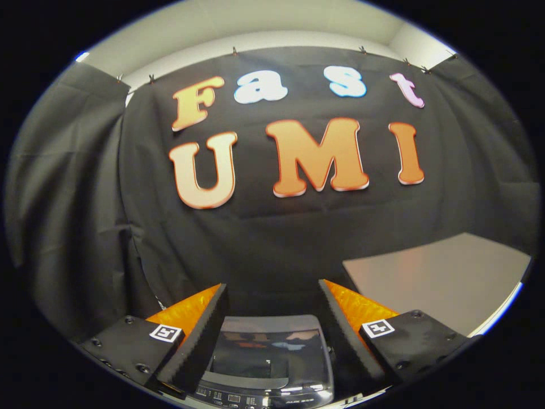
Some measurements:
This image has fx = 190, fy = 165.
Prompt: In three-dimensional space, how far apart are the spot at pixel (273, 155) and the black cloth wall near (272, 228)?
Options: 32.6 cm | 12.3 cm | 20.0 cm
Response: 32.6 cm

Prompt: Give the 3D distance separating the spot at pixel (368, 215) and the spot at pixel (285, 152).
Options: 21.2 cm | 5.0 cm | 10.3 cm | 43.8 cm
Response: 43.8 cm

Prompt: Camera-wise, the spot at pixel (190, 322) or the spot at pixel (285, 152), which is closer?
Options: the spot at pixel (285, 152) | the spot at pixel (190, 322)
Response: the spot at pixel (190, 322)

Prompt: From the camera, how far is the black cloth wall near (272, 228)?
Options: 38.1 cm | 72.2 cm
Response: 72.2 cm

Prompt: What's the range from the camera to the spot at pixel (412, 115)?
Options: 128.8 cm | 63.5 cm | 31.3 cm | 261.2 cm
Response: 63.5 cm

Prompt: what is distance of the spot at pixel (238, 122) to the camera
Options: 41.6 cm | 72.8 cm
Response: 72.8 cm

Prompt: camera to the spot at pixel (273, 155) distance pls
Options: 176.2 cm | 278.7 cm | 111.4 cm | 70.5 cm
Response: 70.5 cm

